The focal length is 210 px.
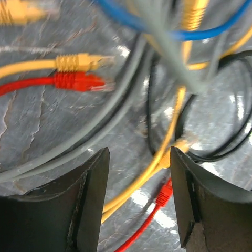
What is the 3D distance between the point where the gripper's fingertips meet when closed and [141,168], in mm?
67

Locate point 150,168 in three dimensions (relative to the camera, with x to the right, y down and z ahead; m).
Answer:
(0.023, 0.040, 0.192)

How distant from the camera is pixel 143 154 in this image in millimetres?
206

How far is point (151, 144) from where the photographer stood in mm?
203

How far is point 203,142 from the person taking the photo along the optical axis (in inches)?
8.92

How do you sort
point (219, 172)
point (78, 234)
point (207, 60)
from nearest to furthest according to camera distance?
point (78, 234) < point (207, 60) < point (219, 172)

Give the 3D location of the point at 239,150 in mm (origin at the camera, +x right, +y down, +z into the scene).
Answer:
(144, 30, 250)

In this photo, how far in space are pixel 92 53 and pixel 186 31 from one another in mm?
73

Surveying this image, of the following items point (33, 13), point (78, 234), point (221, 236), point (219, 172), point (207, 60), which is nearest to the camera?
point (221, 236)

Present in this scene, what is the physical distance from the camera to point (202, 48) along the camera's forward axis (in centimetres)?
19.1

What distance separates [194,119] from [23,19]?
0.561 ft

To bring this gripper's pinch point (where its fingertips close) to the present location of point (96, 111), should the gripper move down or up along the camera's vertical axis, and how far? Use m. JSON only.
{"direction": "up", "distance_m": 0.032}

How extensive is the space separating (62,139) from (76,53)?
0.070 metres

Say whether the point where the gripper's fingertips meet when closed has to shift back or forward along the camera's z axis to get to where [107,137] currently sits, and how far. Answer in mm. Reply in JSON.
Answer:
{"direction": "forward", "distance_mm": 40}

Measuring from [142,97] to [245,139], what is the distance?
0.149 m

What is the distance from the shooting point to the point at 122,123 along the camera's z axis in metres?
0.189

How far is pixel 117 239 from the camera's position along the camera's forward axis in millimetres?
230

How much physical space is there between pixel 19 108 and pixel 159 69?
4.66 inches

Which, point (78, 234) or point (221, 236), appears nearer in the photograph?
point (221, 236)

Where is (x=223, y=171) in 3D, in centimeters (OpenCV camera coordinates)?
(12.4, 5.7, 25.2)

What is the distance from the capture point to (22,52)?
0.150 meters

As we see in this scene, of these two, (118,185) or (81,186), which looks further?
(118,185)

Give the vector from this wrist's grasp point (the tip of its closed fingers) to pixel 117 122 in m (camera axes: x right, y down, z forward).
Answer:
(-0.017, -0.023, 0.039)

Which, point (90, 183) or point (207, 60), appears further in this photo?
point (207, 60)

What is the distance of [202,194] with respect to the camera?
7.1 centimetres

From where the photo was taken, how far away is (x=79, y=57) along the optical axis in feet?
0.507

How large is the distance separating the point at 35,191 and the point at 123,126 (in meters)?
0.121
